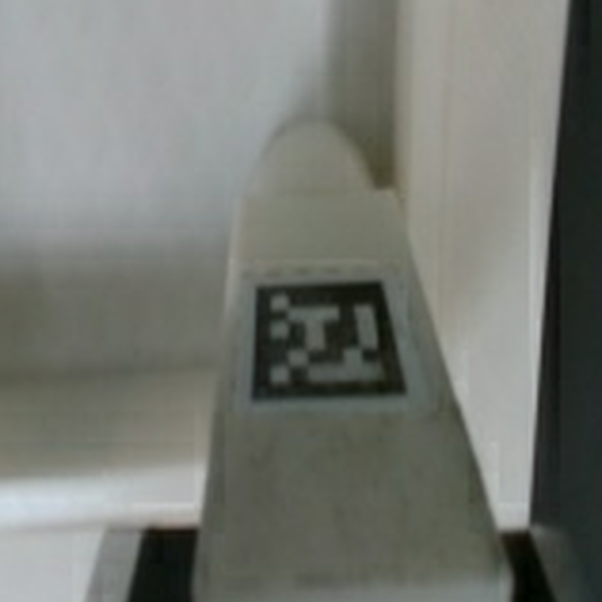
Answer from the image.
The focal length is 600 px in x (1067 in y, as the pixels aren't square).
Question: how far is it pixel 600,97 to pixel 558,276
[a] 1 in
[b] 2 in
[c] 4 in
Answer: a

Question: What distance is pixel 188,459 from the camera at?
[a] 11 in
[b] 24 in
[c] 5 in
[d] 52 in
Answer: c

Question: What's the z-distance of pixel 165,108 from the camera?
[a] 10 in
[b] 5 in
Answer: b

Question: Find the depth of pixel 177,413.
[a] 14 in
[b] 9 in
[c] 6 in
Answer: c

Question: Depth reading at pixel 264,192?
[a] 3 in
[b] 6 in
Answer: b

Question: Estimate how far from the lens pixel 600,97 is.
[a] 12 in
[b] 6 in
Answer: b

